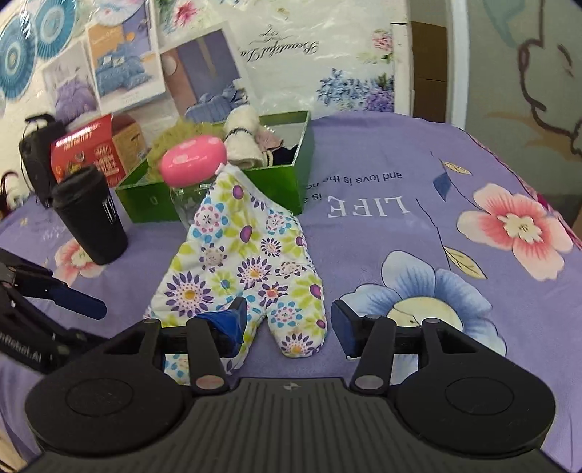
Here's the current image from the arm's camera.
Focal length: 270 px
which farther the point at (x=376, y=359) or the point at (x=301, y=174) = The point at (x=301, y=174).
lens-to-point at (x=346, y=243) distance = 27.3 cm.
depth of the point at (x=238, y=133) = 32.0 cm.
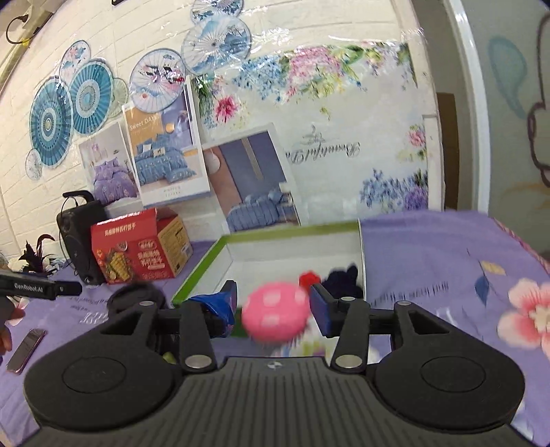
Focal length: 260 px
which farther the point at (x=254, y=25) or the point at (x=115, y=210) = The point at (x=115, y=210).
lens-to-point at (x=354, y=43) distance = 40.5 cm.
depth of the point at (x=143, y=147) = 54.7 cm.
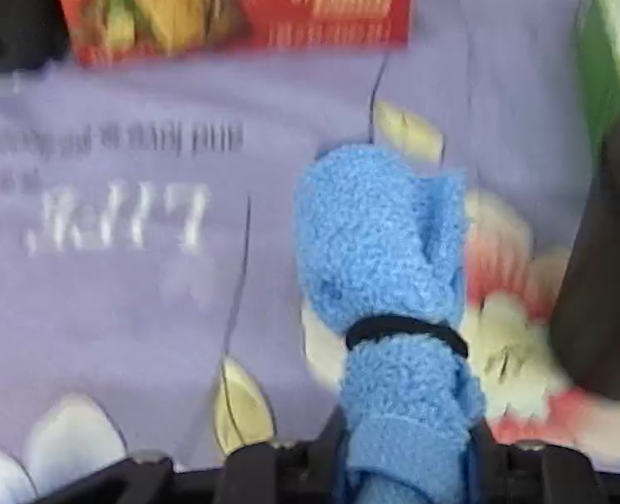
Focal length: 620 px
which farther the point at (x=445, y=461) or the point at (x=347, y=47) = The point at (x=347, y=47).
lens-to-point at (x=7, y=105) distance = 38.0 cm.
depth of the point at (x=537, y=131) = 34.1 cm.
